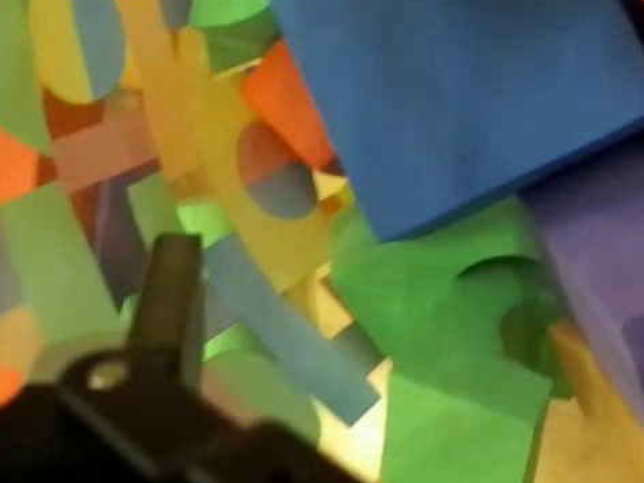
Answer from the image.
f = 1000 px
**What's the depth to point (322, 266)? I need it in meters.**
0.319 meters

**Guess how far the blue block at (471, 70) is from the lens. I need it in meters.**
0.233 meters

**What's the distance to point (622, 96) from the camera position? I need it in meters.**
0.222 meters

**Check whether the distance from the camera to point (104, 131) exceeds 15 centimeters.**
yes

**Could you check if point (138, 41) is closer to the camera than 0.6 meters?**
yes

